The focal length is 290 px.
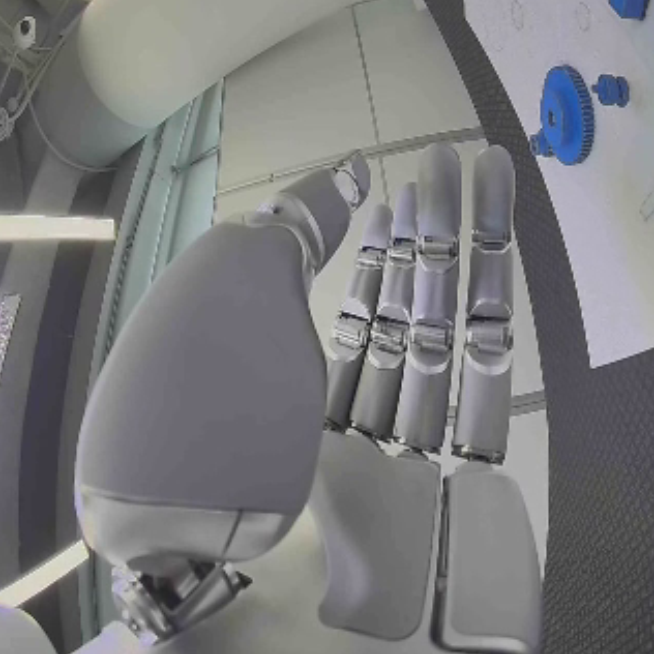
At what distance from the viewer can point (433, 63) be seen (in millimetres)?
1062

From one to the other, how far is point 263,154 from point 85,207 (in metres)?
1.277

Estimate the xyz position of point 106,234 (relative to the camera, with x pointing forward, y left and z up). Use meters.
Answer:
(1.129, 1.151, 0.349)

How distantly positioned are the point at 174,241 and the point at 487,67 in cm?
148.2

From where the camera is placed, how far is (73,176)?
1.250 meters

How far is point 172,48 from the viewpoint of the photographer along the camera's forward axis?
0.924 meters

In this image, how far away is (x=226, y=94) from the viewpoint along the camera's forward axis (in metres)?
1.402

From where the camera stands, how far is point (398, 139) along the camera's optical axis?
1077mm

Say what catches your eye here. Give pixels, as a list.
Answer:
- blue gear [568, 102]

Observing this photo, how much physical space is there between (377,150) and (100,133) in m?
1.657

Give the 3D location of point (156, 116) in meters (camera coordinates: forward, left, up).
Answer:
(1.218, 0.988, 0.957)

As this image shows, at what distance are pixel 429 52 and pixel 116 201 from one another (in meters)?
1.836

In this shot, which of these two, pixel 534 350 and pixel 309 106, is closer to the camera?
pixel 534 350

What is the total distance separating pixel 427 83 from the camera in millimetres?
1063

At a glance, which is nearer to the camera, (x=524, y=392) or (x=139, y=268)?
(x=524, y=392)

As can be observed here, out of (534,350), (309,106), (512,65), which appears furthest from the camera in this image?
(309,106)

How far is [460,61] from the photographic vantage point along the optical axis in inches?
15.22

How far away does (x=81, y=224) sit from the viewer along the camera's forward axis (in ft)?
3.259
